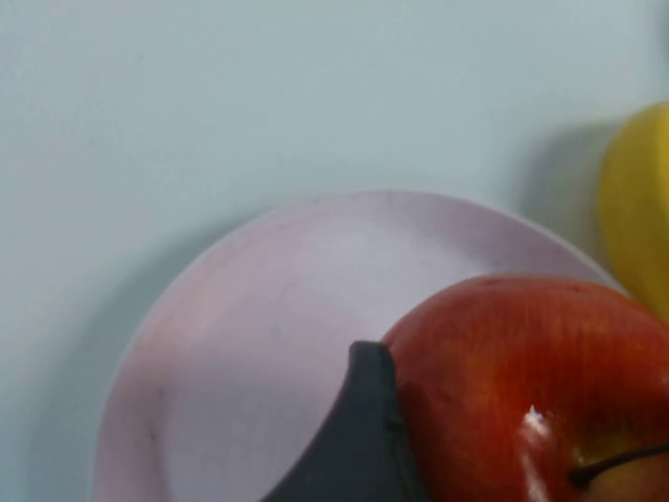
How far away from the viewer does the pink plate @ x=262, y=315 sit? 21.6 cm.
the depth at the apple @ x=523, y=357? 10.7 cm.
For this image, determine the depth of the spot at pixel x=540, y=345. 10.8 cm.
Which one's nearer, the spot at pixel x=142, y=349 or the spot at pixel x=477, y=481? The spot at pixel x=477, y=481.
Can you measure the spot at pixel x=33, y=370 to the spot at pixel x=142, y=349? 4.1 cm.
